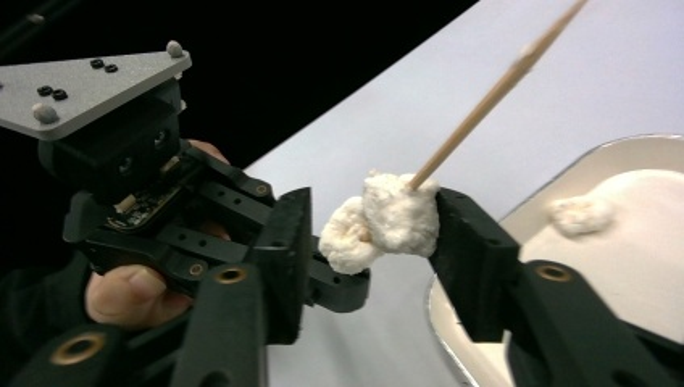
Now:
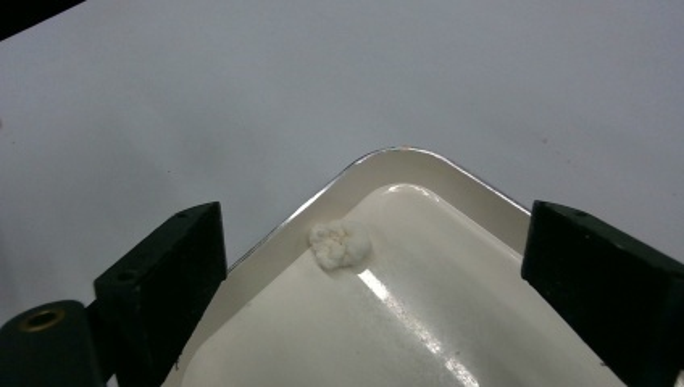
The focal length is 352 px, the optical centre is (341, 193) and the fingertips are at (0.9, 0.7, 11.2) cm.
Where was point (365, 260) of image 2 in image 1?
[608, 227]
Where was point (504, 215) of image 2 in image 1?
out of view
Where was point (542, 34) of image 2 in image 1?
out of view
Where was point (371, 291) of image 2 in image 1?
[622, 248]
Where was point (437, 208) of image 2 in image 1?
[683, 185]
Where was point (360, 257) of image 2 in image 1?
[606, 221]
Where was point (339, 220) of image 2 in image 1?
[580, 197]
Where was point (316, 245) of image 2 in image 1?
[559, 215]
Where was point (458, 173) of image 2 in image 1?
out of view
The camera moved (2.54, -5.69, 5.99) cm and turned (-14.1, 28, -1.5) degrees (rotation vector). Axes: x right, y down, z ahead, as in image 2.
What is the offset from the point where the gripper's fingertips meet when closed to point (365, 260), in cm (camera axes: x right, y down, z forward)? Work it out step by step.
Match in image 1: (608, 227)
Lens distortion: small
Without the rotation = (608, 227) rotated by (14.1, -28, 1.5) degrees = (398, 144)
Disparity in y = 144 − 260 = -116 px
Pixels from centre = 144 − 193 = -49 px
Depth = (focal length × move down − pixels from centre × move ahead) ÷ disparity = (352 × (-5.69) − (-49) × 5.99) ÷ (-116) = (-2002.88 − (-293.51)) ÷ (-116) = -1709.37 ÷ (-116) = 14.7 cm
Right of the camera = (x − centre x) × depth ÷ focal length = (365 − 341) × 14.7 ÷ 352 = 1.0 cm
Down from the camera = (y − centre y) × depth ÷ focal length = (260 − 193) × 14.7 ÷ 352 = 2.8 cm
From the fingertips = (right, down, depth) − fingertips = (1.0, 2.8, 14.7) − (0.9, 0.7, 11.2) = (0.1, 2.1, 3.5) cm
Between the fingers? no
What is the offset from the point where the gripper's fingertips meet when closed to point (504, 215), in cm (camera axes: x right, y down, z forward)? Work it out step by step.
Match in image 1: out of view, so can't triangulate
Estimated depth ≈ 13.7 cm
Right of the camera = (x − centre x) × depth ÷ focal length = (504 − 341) × 13.7 ÷ 352 = 6.3 cm
Down from the camera = (y − centre y) × depth ÷ focal length = (215 − 193) × 13.7 ÷ 352 = 0.9 cm
From the fingertips = (right, down, depth) − fingertips = (6.3, 0.9, 13.7) − (0.9, 0.7, 11.2) = (5.4, 0.2, 2.5) cm
Between the fingers? no
